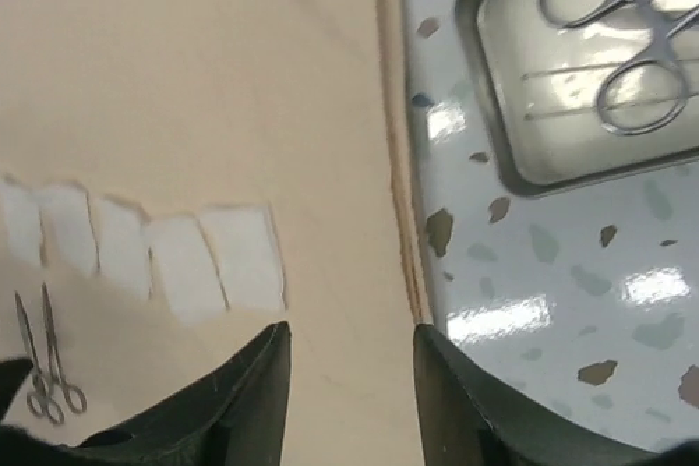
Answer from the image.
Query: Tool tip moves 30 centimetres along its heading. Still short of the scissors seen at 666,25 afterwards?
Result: No.
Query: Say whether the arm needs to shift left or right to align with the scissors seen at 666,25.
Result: Right.
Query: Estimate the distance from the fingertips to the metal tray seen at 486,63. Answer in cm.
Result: 14.7 centimetres.
